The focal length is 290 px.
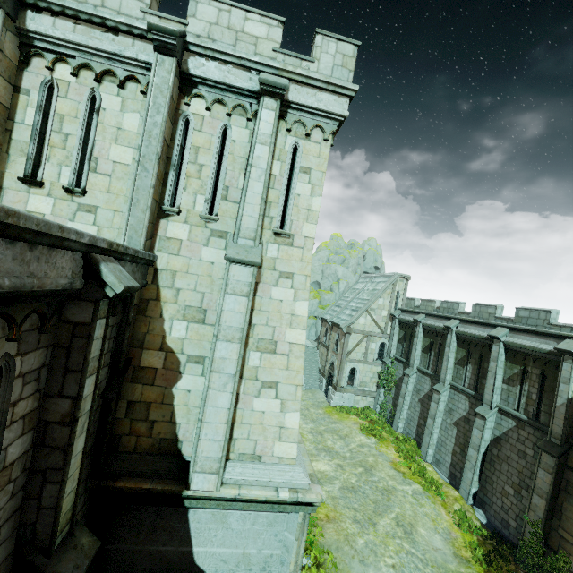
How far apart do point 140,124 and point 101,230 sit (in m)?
2.85

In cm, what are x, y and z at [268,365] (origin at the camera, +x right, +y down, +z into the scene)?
(-48, 207, 750)

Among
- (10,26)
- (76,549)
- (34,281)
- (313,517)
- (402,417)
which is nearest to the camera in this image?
(34,281)

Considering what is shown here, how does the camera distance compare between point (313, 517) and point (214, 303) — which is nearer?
point (214, 303)

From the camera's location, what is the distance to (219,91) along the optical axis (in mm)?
7395

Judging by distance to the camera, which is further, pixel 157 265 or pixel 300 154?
pixel 300 154

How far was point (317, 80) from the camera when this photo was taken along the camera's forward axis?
295 inches

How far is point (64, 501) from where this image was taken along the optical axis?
14.6ft

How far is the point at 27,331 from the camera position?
12.0 feet

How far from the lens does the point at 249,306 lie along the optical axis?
700cm

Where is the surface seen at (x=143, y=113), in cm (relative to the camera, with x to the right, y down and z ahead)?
(-359, -436, 721)

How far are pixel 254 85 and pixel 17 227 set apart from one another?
6727mm

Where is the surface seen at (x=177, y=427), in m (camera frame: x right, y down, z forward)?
(-2.68, 3.47, 7.05)

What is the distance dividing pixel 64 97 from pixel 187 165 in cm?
320

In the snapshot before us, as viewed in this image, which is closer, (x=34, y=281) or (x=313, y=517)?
(x=34, y=281)

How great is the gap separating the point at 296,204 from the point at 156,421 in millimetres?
6561

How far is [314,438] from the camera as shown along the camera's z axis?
20.5 meters

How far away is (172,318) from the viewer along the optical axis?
23.6 ft

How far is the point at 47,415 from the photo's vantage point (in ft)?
13.8

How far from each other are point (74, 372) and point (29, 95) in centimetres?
702

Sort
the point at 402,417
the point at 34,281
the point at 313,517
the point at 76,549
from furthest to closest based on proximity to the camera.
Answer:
the point at 402,417 > the point at 313,517 > the point at 76,549 > the point at 34,281

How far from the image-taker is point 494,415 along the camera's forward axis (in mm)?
15977

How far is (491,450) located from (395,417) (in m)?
8.47
